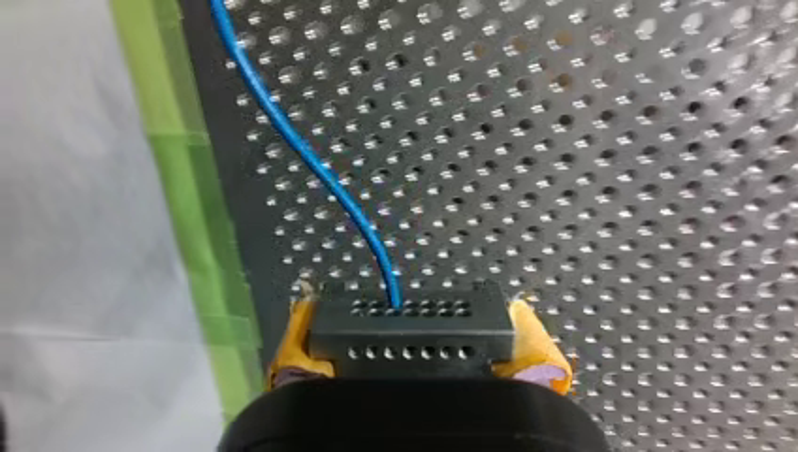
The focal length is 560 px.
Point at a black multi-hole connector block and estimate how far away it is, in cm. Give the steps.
Location: (439, 338)
Opposite edges: (311, 330), (512, 330)
Span in pixels = 512 - 311 = 201 px
Actual span ≈ 4.0 cm
Distance = focal length · actual span / span in pixels = 560 · 4.0 / 201 = 11.1 cm
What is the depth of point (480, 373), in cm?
11.4
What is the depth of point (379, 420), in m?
0.08
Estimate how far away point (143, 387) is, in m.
0.45
